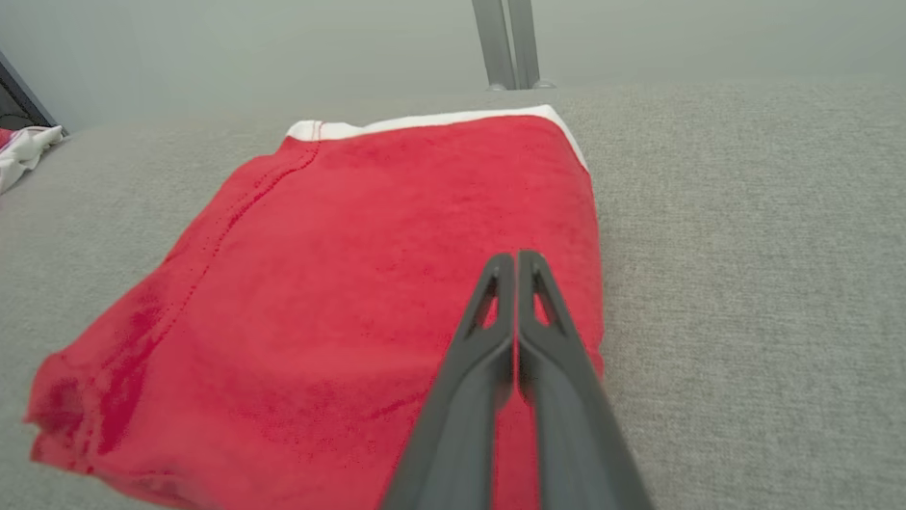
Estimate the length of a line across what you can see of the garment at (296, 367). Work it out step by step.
Actual size ≈ 17.7 cm
Edges: (135, 496), (575, 145)
Size in the image = sqrt((575 - 135)^2 + (496 - 145)^2) = 563 px
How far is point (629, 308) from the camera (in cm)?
18.7
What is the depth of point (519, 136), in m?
0.19
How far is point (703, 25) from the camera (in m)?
0.57
